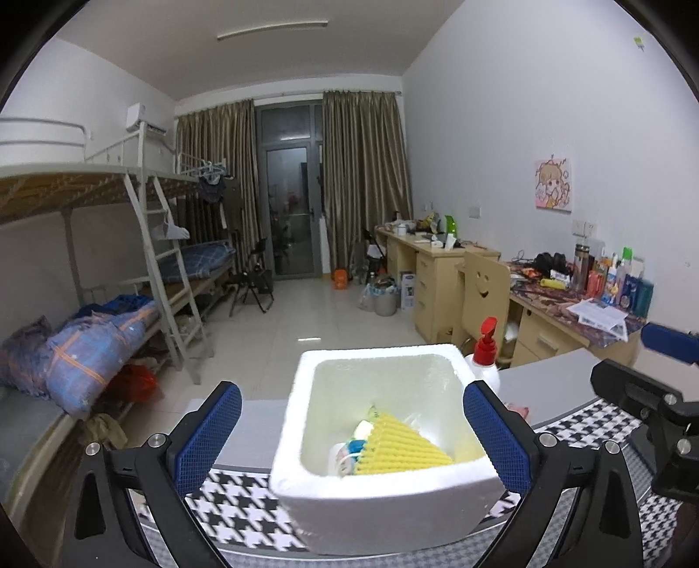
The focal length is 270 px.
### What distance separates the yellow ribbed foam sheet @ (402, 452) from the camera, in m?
0.181 m

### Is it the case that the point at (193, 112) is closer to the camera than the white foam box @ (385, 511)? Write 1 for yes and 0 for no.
0

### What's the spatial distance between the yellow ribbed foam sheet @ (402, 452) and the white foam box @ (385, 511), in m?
0.052 m

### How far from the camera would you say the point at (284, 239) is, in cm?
370.4 cm

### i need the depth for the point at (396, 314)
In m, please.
2.594 m

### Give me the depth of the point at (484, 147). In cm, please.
167.3 cm

